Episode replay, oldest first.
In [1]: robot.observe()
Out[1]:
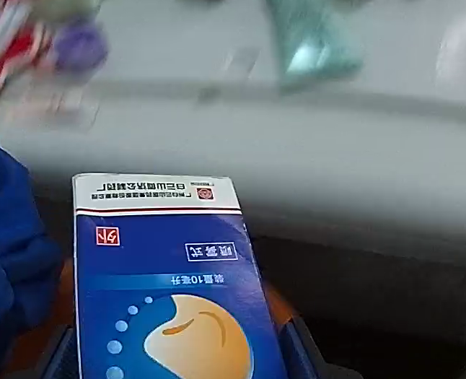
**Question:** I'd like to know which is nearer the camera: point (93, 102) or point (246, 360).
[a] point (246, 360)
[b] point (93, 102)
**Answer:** [a]

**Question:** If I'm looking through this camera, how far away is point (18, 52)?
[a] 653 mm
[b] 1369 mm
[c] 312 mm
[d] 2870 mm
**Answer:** [c]

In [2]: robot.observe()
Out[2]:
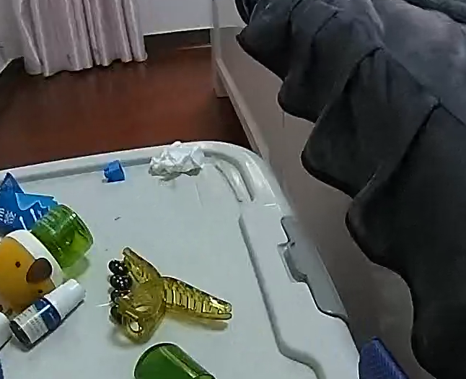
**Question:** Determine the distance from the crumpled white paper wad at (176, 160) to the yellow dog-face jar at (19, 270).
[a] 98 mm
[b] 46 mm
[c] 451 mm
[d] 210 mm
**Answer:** [d]

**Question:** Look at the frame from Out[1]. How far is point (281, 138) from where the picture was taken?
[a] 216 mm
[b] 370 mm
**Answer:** [a]

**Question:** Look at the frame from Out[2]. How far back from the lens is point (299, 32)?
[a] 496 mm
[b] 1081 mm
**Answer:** [a]

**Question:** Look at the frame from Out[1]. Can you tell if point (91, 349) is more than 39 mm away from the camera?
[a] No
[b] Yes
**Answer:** [b]

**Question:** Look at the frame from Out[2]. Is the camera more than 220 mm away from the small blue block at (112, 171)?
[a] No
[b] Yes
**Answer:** [b]

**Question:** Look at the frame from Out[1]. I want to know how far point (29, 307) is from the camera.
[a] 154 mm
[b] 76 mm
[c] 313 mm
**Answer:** [a]

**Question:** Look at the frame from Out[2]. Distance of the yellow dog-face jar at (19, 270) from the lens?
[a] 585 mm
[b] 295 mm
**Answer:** [b]

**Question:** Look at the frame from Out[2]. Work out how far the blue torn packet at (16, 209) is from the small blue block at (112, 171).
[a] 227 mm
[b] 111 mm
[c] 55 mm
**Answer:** [b]

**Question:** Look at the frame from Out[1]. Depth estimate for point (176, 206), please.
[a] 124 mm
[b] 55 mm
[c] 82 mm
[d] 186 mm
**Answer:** [a]

